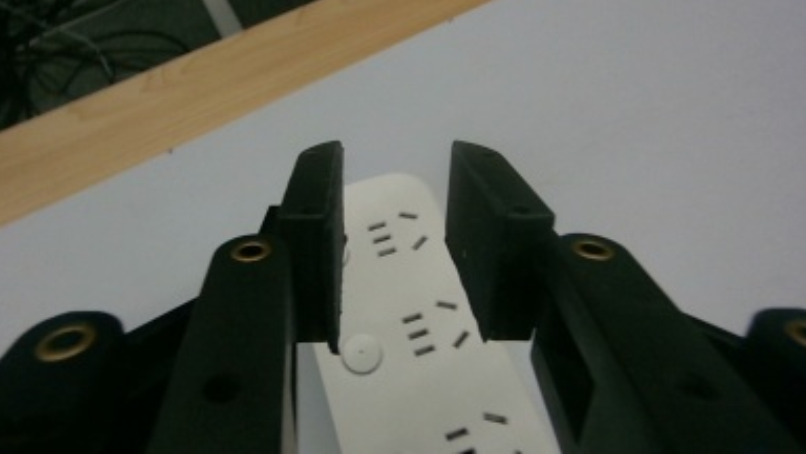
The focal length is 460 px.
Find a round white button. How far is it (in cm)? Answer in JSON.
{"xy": [359, 354], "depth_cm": 17.0}
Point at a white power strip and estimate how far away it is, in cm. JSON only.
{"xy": [429, 396], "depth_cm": 16.3}
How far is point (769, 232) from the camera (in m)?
0.220
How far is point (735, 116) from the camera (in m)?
0.259
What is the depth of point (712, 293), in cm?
20.6
